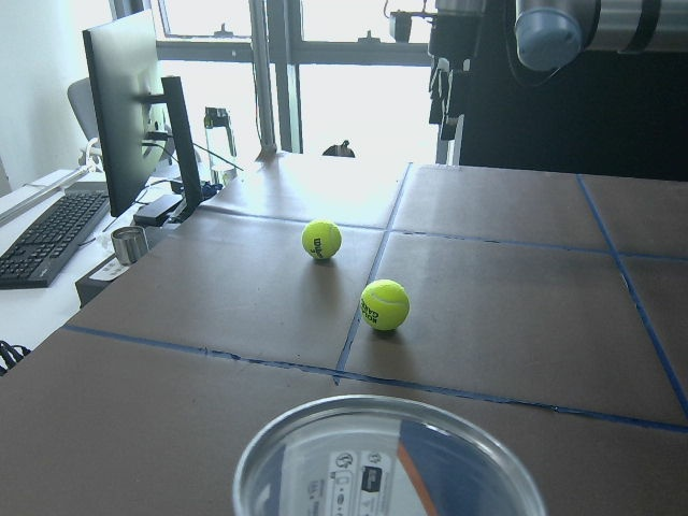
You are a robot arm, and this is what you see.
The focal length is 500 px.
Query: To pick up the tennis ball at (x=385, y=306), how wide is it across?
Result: I'd say 0.066 meters.
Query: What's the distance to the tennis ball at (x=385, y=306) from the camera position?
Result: It's roughly 0.670 meters from the lens.
